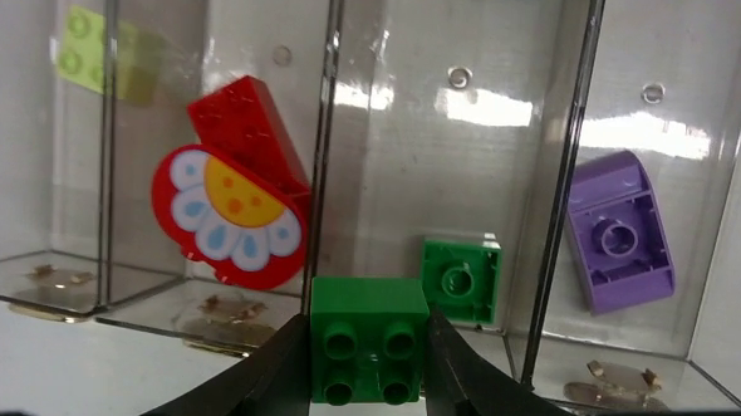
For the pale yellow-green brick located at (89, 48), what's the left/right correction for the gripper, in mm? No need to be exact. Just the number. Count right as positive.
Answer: -123
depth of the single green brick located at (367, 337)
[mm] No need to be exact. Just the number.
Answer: 134
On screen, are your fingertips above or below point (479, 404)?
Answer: above
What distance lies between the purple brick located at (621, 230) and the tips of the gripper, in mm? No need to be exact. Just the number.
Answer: 110
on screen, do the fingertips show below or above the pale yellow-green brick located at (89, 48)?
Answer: below
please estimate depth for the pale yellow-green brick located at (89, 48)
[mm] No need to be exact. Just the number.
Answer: 213
